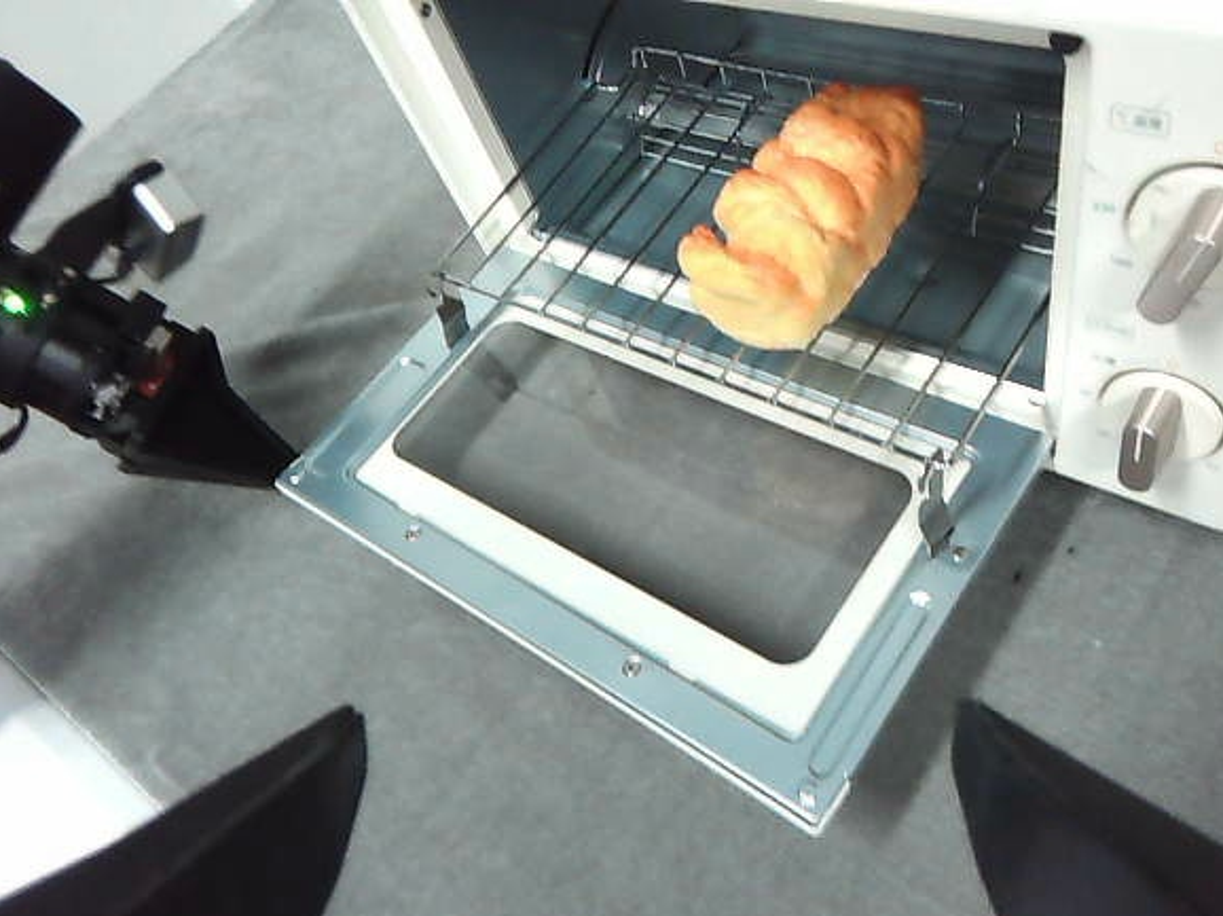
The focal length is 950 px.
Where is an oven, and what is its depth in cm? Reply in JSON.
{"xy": [735, 534], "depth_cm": 40.4}
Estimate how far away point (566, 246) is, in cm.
46.9
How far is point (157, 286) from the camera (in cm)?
62.5
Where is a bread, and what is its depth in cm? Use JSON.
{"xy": [811, 216], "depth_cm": 32.4}
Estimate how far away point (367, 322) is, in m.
0.549
